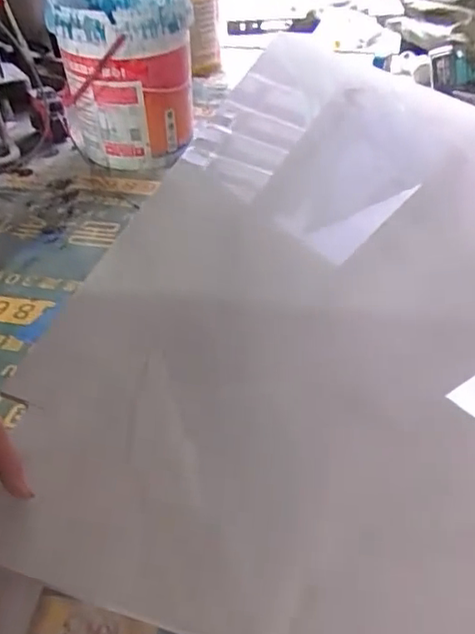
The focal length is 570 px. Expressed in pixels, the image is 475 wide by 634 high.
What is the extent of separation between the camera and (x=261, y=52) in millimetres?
2197

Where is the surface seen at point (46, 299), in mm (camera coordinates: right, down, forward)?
(-337, -29, 1036)

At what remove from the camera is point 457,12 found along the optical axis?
69.07 inches

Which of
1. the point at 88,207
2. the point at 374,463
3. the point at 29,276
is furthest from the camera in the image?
the point at 88,207

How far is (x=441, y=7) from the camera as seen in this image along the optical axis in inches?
69.70

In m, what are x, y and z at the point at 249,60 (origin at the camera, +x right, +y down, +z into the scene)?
(0.052, -0.983, 2.309)

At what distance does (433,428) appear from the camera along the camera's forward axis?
57.6 cm

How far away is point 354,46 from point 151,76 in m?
1.100

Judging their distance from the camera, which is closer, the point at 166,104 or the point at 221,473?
the point at 221,473

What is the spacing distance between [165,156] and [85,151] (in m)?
0.233

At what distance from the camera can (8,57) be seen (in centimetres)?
167.6

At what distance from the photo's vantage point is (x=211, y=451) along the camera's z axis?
50.4 cm

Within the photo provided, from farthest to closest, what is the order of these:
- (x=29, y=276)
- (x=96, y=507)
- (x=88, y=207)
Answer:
1. (x=88, y=207)
2. (x=29, y=276)
3. (x=96, y=507)

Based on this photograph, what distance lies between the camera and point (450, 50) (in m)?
1.726

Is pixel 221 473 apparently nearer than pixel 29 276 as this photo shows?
Yes

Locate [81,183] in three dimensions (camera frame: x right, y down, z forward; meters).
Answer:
(-0.360, -0.305, 1.381)

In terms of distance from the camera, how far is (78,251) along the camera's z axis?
1157 millimetres

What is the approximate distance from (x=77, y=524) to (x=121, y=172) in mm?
1115

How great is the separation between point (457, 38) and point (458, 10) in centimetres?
12.9

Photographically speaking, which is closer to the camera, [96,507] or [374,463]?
[96,507]

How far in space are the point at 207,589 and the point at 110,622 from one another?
20.0cm

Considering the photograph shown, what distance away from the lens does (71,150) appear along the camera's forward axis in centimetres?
150.8

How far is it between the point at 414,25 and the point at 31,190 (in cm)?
132.2
